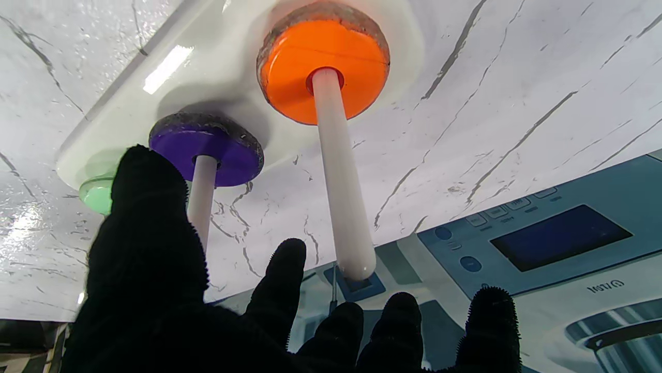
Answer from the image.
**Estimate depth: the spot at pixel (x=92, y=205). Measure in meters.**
~0.167 meters

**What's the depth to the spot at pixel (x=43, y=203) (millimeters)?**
~212 millimeters

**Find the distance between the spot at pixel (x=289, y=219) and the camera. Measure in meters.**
~0.262 meters

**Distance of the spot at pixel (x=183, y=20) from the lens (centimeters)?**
~10.4 centimeters

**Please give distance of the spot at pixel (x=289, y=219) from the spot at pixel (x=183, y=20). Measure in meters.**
~0.182 meters

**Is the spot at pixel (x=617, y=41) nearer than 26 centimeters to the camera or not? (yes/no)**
yes

